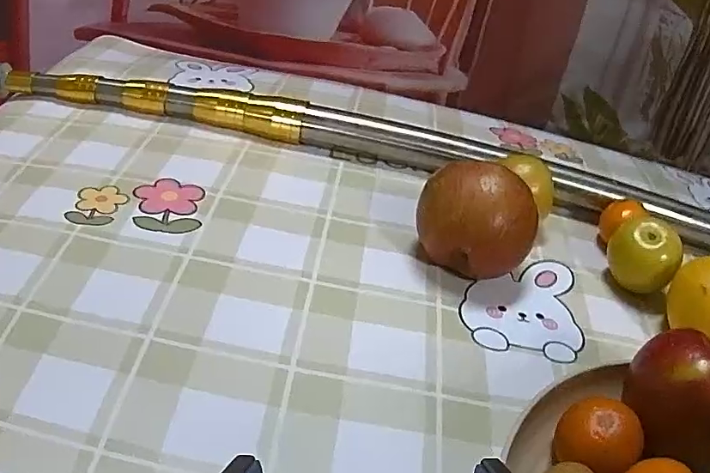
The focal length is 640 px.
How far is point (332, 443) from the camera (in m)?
0.252
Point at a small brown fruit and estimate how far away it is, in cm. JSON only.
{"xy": [474, 216], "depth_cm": 31.7}
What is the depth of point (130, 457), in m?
0.227
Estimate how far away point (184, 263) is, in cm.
31.5
